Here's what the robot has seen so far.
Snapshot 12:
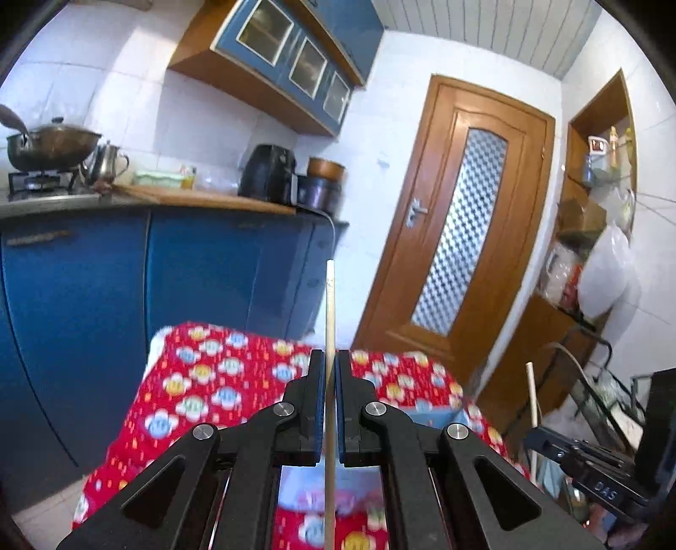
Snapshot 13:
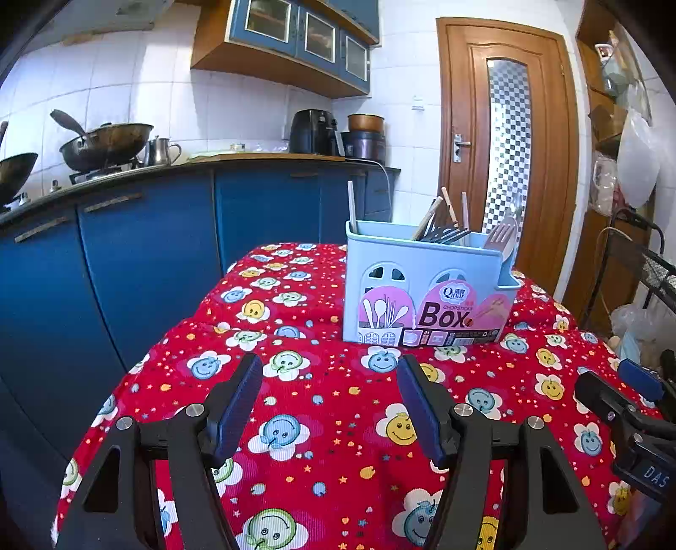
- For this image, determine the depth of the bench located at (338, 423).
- 16.8 centimetres.
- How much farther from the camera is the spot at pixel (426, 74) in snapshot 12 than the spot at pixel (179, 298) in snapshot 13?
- 56.2 centimetres.
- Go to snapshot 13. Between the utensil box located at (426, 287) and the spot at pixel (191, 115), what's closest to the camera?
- The utensil box located at (426, 287).
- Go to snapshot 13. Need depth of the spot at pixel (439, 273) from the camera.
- 21.5 centimetres.
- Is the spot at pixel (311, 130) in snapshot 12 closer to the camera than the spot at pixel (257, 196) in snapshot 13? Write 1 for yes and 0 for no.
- 0
